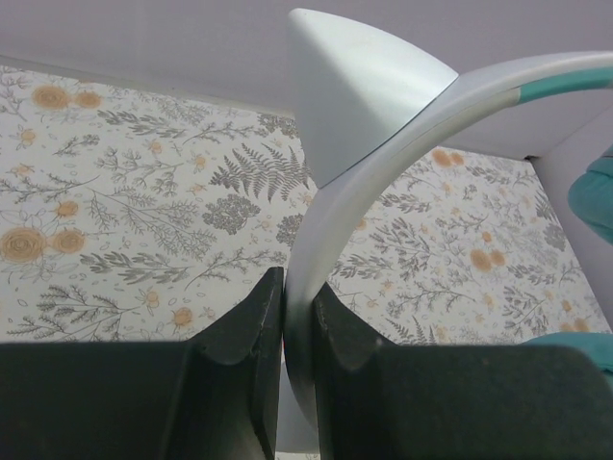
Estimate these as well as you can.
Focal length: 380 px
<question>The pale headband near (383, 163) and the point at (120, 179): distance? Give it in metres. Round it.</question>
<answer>0.42m</answer>
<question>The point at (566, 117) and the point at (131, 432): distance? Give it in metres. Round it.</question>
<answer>0.90m</answer>
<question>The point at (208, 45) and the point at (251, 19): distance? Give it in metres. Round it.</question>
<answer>0.07m</answer>
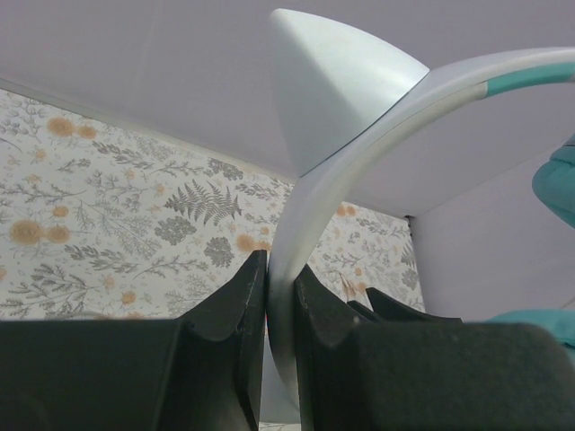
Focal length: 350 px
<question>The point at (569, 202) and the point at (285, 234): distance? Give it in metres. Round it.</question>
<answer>0.10m</answer>
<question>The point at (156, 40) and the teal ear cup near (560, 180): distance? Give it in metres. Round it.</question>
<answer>0.59m</answer>
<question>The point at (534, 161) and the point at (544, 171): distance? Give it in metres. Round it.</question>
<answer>0.84m</answer>
